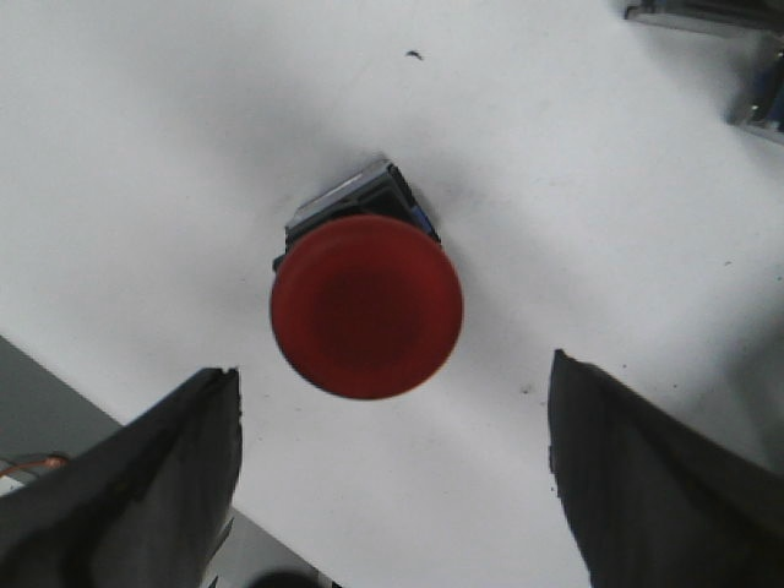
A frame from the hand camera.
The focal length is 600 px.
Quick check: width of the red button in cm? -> 3.8
